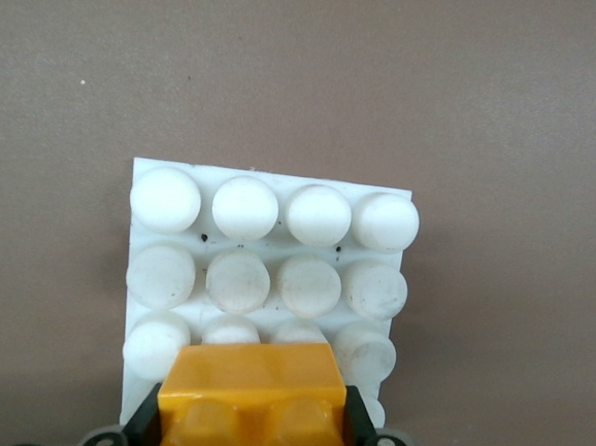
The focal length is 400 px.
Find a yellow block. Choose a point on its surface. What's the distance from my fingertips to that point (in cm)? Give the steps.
Where the fingertips would meet: at (256, 402), depth ~ 16.4 cm
Yellow block: at (242, 407), depth ~ 13.1 cm
Forward = object depth - fingertip depth = 13.1 - 16.4 = -3.3 cm
Right of the fingertips ~ -0.2 cm
Down from the fingertips ~ -1.1 cm
Distance = sqrt(forward**2 + right**2 + down**2) = sqrt((-3.3)**2 + (-0.2)**2 + (-1.1)**2) = 3.5 cm
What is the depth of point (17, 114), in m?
0.16
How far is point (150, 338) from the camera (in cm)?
16.7
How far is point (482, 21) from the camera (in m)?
0.19
